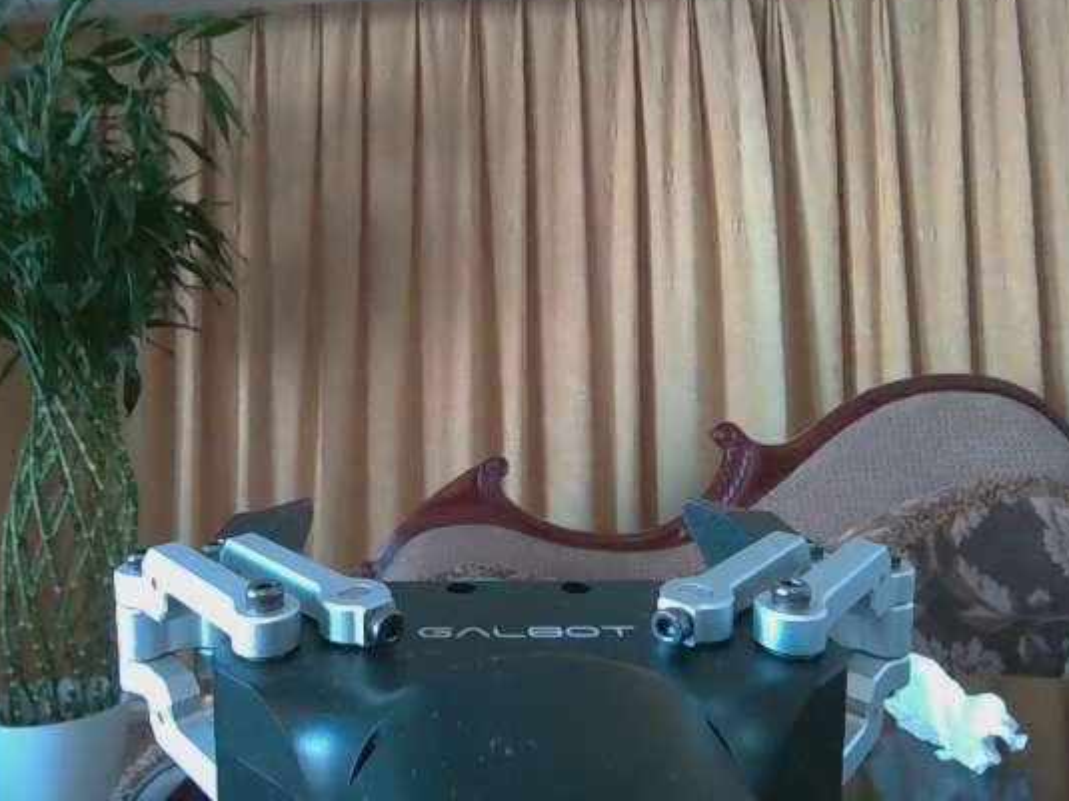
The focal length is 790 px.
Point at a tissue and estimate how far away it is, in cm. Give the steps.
Location: (962, 722)
Opposite edges: (937, 756), (970, 695)
Span in the image = √((970 - 937)² + (756 - 695)²) = 69 px
True span ≈ 4.9 cm
Distance = focal length · true span / span in the image = 790 · 4.9 / 69 = 56.1 cm
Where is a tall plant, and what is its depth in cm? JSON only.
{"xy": [64, 220], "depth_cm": 181.1}
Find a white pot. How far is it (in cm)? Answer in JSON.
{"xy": [68, 760], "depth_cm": 173.8}
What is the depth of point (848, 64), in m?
2.437
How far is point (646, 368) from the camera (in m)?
2.426
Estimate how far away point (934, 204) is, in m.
2.383
